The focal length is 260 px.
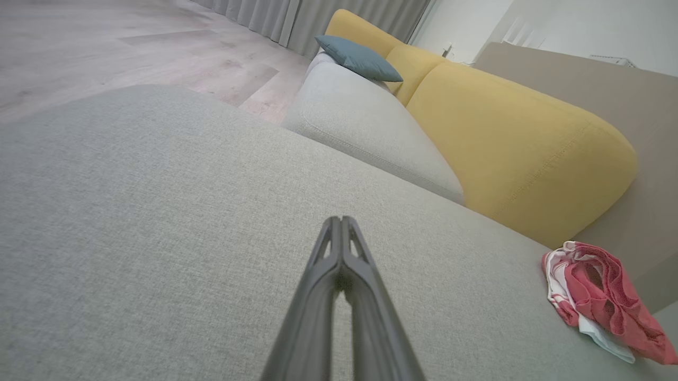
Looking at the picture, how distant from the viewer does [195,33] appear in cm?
197.5

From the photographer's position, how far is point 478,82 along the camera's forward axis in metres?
1.035

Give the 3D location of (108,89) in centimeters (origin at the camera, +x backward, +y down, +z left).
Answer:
(-92.2, -42.1, 85.6)

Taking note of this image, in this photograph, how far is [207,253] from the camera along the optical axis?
197mm

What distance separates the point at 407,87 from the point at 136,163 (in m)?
1.744

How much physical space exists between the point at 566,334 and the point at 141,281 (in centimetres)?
46.6

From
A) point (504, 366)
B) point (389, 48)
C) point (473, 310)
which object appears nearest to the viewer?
point (504, 366)

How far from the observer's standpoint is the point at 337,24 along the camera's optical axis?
250.6 centimetres

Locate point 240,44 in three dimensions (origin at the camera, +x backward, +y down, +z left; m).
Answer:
(-2.369, -1.474, 0.912)

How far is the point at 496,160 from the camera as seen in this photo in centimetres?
76.3

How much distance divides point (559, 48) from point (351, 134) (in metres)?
1.612

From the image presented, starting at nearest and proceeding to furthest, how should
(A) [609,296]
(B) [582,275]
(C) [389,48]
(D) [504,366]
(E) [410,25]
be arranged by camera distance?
(D) [504,366], (A) [609,296], (B) [582,275], (C) [389,48], (E) [410,25]

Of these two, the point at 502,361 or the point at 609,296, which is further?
the point at 609,296

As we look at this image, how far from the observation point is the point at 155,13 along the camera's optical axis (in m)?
1.937

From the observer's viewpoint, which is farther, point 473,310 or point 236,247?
point 473,310

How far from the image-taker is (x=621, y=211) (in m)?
0.686

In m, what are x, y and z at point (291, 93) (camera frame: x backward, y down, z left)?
(-1.878, -0.790, 0.343)

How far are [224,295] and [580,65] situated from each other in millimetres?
1430

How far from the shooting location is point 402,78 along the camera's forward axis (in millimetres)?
1754

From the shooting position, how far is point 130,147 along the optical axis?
247 millimetres

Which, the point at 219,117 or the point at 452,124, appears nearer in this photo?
the point at 219,117

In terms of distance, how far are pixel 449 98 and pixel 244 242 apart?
4.008 feet

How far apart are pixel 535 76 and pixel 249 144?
4.627ft
